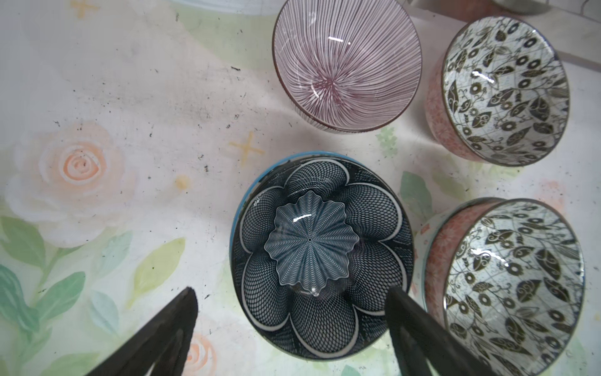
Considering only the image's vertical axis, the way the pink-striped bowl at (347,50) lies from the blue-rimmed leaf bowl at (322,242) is up.
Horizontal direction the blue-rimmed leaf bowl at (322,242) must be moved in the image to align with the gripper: left.
